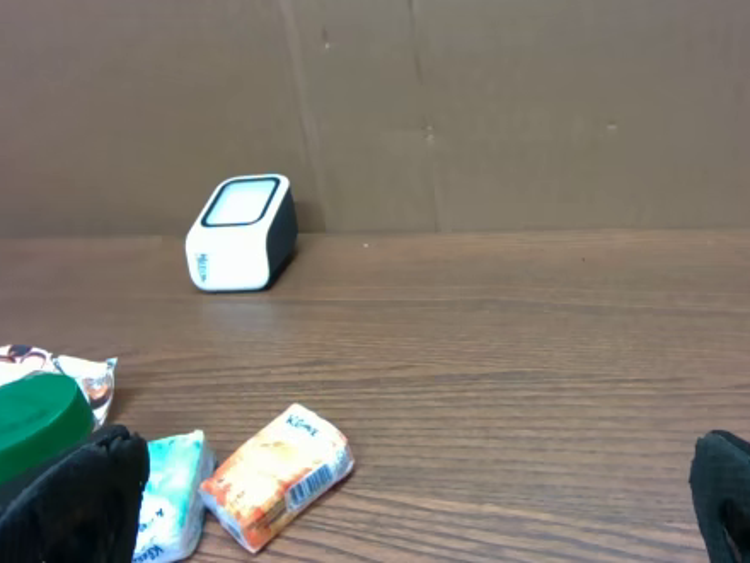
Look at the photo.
Input: Would the fingers be to the left of the green-lidded jar in this picture?
Output: no
Input: Which side of the image would the green-lidded jar move toward on its way to the teal snack packet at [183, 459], the left or the right?
Output: right
Input: If we drive the gripper forward 70 mm, do the fingertips go past the point where they'd be even with the teal snack packet?
Output: no
